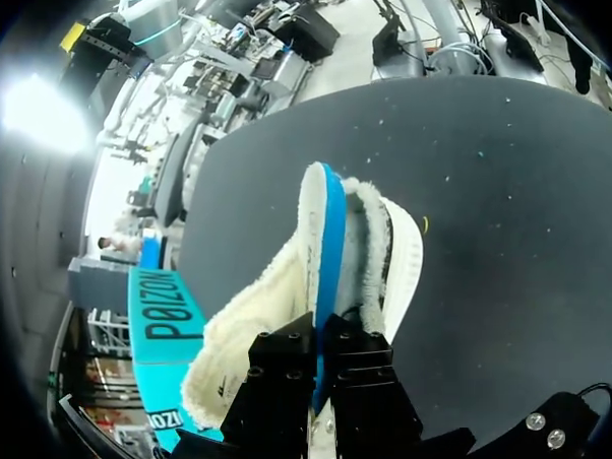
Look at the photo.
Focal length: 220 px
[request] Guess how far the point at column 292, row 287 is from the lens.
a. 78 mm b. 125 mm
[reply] b
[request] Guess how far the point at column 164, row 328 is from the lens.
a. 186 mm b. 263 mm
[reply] b
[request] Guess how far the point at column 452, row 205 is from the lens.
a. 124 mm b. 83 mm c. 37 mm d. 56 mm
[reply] a
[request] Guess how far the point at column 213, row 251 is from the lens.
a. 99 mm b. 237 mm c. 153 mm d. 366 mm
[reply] d
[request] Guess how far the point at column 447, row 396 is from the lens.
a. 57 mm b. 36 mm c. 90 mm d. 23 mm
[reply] c
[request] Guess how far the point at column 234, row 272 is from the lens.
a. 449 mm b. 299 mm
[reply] b
